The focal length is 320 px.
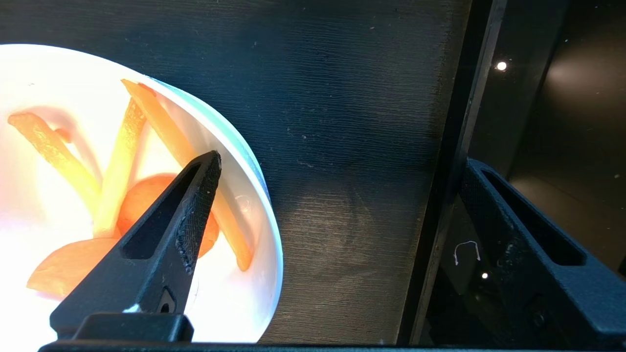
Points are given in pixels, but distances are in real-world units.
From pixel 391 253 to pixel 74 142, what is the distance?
0.487ft

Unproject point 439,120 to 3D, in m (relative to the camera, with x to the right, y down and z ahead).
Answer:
(0.053, -0.025, 0.135)

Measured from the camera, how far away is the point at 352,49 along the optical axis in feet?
0.41

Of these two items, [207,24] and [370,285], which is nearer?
[207,24]

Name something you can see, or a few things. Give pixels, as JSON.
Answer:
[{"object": "scraps", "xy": [122, 162]}, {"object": "dish", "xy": [255, 274]}]

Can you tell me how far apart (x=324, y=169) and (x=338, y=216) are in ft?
0.08

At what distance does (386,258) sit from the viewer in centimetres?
15.9

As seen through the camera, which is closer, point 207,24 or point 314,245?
point 207,24

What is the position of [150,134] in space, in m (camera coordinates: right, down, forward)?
(-0.065, -0.017, 0.124)

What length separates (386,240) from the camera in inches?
6.11

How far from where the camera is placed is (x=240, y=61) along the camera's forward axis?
123 millimetres

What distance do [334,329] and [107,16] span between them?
0.595 ft

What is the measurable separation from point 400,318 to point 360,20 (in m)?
0.15

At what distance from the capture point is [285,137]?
0.442ft

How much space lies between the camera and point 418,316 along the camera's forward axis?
162 mm

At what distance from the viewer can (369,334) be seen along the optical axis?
0.18m

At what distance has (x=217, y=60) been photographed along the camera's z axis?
0.12 m
